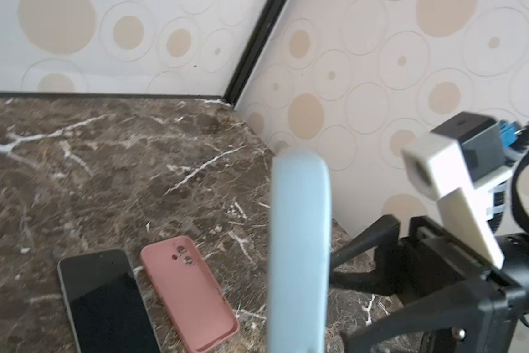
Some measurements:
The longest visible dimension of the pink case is 15.1 cm.
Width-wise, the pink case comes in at 7.4 cm.
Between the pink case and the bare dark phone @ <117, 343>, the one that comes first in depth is the bare dark phone.
